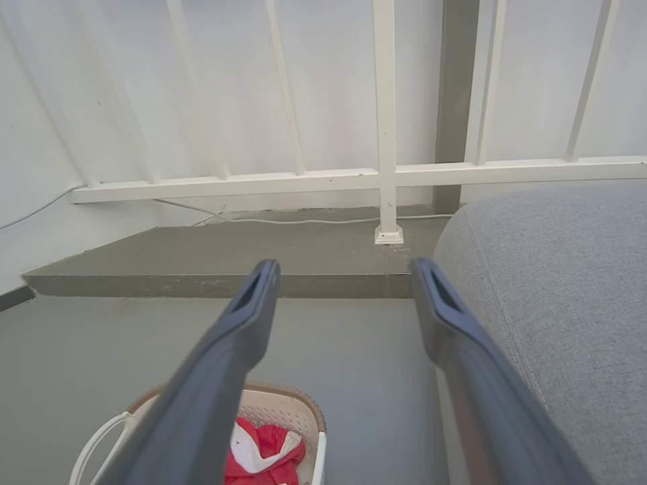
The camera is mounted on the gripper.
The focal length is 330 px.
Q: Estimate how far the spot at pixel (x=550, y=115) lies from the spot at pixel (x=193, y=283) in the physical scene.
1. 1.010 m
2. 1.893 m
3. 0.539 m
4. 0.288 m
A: 1. 1.010 m
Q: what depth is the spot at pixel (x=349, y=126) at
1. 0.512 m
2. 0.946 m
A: 2. 0.946 m
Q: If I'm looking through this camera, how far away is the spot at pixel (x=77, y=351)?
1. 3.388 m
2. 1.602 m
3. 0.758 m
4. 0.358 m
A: 3. 0.758 m
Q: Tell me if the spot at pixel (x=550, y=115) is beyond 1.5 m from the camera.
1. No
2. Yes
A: 1. No
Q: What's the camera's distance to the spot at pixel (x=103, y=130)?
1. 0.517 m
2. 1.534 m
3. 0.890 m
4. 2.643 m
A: 3. 0.890 m
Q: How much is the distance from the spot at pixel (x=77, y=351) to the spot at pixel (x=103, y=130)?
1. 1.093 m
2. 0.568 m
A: 2. 0.568 m
